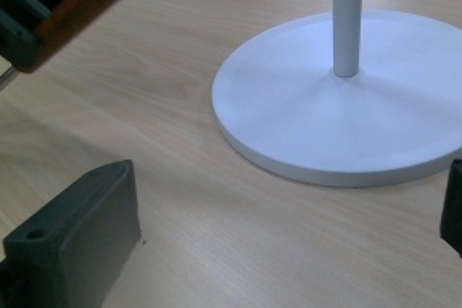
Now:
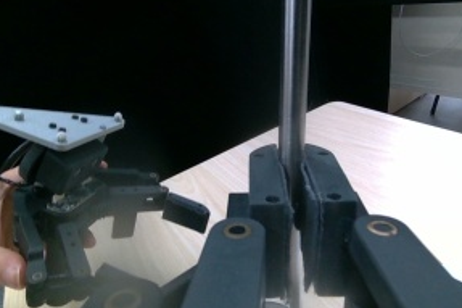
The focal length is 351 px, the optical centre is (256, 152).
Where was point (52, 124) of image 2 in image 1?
out of view
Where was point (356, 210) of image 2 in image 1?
on the gripper
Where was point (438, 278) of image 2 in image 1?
on the gripper
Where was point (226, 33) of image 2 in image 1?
out of view
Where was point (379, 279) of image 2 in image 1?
on the gripper
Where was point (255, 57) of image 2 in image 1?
out of view
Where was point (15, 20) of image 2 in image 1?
out of view
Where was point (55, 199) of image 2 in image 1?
out of view
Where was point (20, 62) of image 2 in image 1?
out of view
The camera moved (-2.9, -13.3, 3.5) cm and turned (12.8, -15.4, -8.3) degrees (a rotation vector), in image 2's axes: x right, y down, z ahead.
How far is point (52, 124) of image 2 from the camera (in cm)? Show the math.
Match in image 1: out of view, so can't triangulate
Depth by eye ~ 22.6 cm
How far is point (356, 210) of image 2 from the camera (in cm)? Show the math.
Match in image 1: it moves with the camera, so can't triangulate
Depth by eye ~ 7.4 cm
